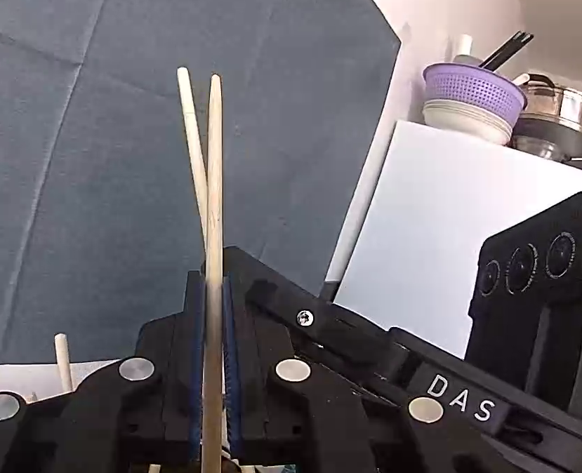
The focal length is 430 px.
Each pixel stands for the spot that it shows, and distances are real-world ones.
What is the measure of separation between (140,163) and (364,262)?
573mm

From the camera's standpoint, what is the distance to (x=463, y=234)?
77.6cm

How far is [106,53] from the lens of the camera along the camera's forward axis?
0.325 metres

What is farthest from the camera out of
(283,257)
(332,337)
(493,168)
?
(493,168)

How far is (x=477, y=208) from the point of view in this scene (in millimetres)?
766

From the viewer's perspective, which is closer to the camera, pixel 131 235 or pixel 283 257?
pixel 131 235

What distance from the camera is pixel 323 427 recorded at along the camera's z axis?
68 millimetres

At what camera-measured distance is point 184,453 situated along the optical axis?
0.222 feet

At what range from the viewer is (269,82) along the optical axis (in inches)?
20.09

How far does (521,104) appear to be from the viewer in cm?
77.2

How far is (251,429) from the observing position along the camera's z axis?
2.77 inches

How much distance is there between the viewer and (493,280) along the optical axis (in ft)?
0.625

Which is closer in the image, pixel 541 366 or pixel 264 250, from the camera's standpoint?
pixel 541 366

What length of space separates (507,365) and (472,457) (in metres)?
0.113

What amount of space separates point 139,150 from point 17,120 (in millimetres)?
129

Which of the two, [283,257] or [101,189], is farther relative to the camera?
[283,257]

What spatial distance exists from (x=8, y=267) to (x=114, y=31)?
9.12 inches

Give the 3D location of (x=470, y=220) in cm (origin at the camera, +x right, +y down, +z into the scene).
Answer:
(34.2, -2.0, 77.1)

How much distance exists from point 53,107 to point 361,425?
0.340 metres

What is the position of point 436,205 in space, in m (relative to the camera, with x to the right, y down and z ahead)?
(0.283, -0.052, 0.807)

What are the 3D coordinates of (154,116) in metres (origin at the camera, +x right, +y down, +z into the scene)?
(-0.131, -0.115, 0.391)

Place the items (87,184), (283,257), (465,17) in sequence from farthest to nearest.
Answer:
(465,17), (283,257), (87,184)

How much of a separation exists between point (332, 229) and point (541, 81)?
0.608 meters
